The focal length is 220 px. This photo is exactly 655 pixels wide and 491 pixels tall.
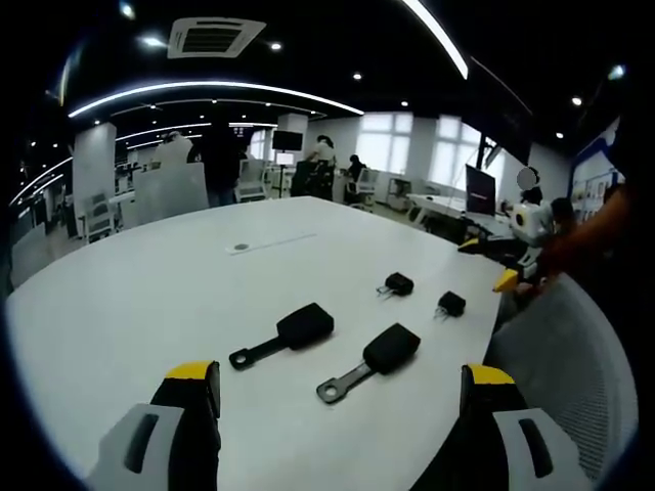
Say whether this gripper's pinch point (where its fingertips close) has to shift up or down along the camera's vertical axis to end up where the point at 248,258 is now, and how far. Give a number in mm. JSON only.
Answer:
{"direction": "up", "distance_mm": 69}

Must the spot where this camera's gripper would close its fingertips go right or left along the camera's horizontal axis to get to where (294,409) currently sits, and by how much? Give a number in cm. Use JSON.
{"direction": "left", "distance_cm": 5.1}

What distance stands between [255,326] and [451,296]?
359mm

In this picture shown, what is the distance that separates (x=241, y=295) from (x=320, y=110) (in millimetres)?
6072

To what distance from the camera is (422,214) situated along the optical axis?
7.041ft

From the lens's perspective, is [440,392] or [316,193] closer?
[440,392]

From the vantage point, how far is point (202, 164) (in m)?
0.972

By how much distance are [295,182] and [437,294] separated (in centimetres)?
288.9

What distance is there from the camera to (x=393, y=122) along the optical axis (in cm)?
415.6

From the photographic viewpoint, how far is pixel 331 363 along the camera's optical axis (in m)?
0.259

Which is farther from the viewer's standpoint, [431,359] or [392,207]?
[392,207]

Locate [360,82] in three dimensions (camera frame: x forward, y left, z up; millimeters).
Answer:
(3296, -463, 3700)

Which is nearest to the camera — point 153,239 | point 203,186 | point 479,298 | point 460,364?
point 460,364

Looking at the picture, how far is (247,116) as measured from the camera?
4881mm

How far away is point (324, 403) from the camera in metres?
0.205

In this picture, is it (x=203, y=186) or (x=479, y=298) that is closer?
(x=479, y=298)

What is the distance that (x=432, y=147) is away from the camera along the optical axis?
3766 mm

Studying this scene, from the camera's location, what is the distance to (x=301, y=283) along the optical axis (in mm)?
423

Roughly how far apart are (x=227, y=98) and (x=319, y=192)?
11.743 ft

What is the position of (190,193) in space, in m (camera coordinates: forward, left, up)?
(0.952, 0.812, 0.379)

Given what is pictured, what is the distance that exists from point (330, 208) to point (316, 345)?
88.1 cm

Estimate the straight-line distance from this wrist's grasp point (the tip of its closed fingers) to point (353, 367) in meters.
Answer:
0.161

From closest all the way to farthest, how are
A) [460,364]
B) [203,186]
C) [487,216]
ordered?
1. [460,364]
2. [487,216]
3. [203,186]

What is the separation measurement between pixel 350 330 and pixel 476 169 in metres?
0.921

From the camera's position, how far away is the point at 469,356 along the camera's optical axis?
0.895 feet

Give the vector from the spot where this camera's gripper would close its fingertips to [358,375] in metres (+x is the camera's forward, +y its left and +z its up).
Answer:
(0.124, -0.022, -0.080)

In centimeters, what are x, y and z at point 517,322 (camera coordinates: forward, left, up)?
(28.5, -32.7, -11.0)
